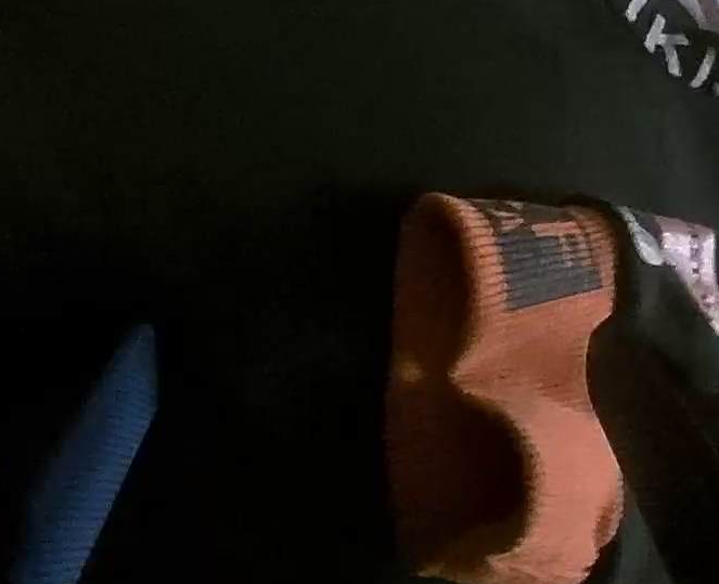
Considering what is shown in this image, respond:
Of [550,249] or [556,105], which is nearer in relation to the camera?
[550,249]

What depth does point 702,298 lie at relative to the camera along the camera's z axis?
18.3cm

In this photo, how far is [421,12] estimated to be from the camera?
145 mm

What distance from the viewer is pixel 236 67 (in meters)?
0.120

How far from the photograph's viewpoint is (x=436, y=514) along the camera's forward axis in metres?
0.114

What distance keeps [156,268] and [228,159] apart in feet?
0.078

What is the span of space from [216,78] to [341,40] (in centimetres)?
3.0

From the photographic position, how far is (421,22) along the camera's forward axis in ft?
0.476

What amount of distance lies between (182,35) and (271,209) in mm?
37

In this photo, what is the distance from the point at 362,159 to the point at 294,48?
2.7 centimetres

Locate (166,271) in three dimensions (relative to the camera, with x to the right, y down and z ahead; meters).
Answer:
(-0.033, -0.003, 0.113)

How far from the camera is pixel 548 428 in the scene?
0.388ft

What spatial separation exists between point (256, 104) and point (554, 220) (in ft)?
0.220

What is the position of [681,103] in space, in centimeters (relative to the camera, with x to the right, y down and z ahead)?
(11.6, -6.4, 21.3)

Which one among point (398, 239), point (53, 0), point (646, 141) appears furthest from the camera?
point (646, 141)

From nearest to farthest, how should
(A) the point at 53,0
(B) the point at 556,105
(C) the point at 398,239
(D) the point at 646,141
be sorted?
(A) the point at 53,0 → (C) the point at 398,239 → (B) the point at 556,105 → (D) the point at 646,141

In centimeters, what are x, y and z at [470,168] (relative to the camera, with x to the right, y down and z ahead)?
(2.5, -2.7, 14.7)

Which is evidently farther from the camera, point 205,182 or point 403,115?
point 403,115

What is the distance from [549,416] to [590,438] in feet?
0.048

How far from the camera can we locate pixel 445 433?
0.116 meters

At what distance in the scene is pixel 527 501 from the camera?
109 mm

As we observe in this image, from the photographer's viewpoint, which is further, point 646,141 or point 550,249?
point 646,141

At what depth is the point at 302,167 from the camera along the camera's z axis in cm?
12.6
